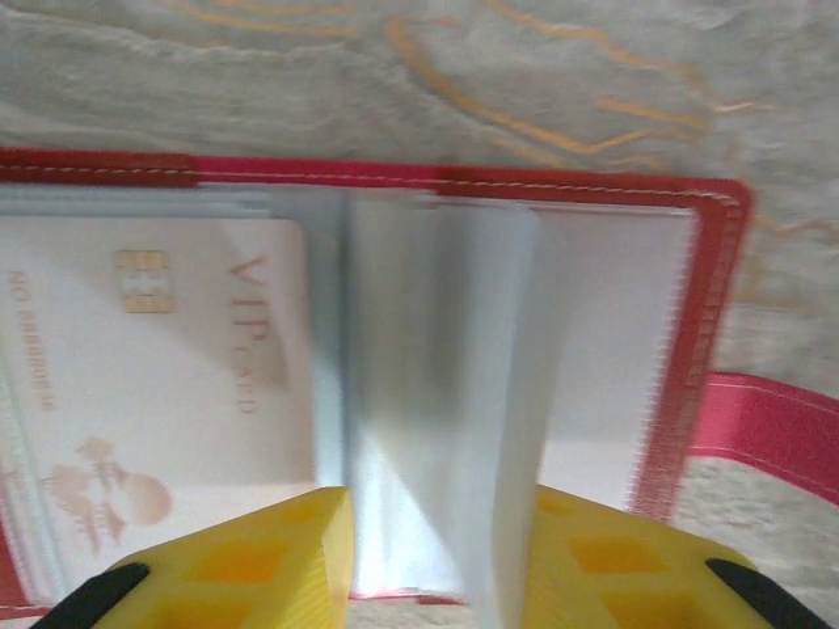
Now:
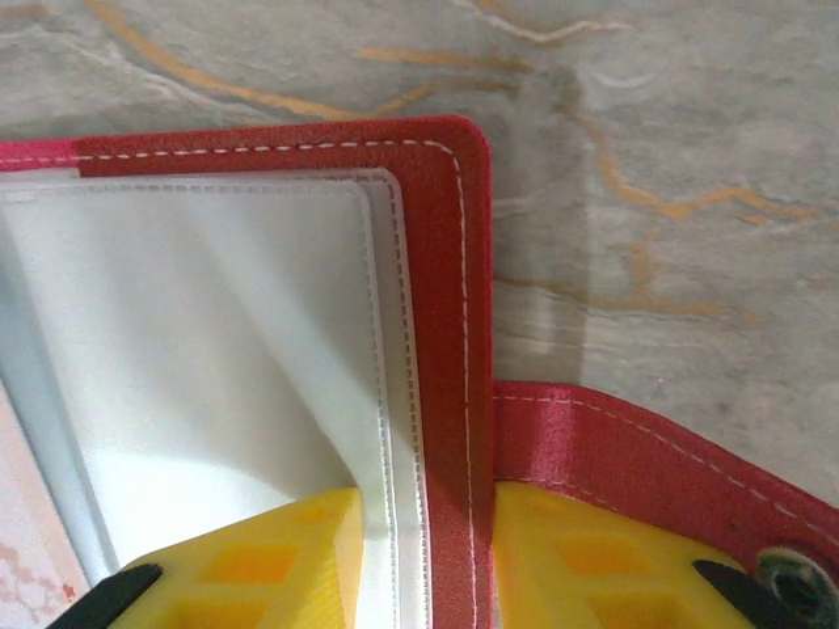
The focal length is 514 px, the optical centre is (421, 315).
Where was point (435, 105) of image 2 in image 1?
[640, 145]
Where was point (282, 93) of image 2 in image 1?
[531, 123]
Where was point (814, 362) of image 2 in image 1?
out of view
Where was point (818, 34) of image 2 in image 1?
out of view
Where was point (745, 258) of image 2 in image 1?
[817, 268]
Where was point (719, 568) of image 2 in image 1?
on the gripper
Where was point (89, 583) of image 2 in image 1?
hidden
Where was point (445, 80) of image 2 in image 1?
[650, 129]
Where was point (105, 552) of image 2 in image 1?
hidden
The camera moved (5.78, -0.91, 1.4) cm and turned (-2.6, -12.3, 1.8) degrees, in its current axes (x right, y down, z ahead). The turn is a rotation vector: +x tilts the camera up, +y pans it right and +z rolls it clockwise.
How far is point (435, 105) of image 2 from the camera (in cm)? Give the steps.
In image 1: (640, 145)
Lens distortion: small
Corrected for the turn = (640, 145) rotated by (2.6, 12.3, -1.8) degrees = (785, 85)
Disparity in x = 785 - 435 = 350 px
Pixels from centre = 785 - 421 = 364 px
Depth = (focal length * move right - pixels from centre * move ahead) / disparity = (514 * 5.78 - 364 * 1.4) / 350 = (2970.92 - 509.6) / 350 = 2461.32 / 350 = 7.0 cm
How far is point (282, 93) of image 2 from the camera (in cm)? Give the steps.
In image 1: (531, 123)
Lens distortion: small
Corrected for the turn = (531, 123) rotated by (2.6, 12.3, -1.8) degrees = (650, 75)
Disparity in x = 650 - 282 = 368 px
Pixels from centre = 650 - 421 = 229 px
Depth = (focal length * move right - pixels from centre * move ahead) / disparity = (514 * 5.78 - 229 * 1.4) / 368 = (2970.92 - 320.6) / 368 = 2650.32 / 368 = 7.2 cm
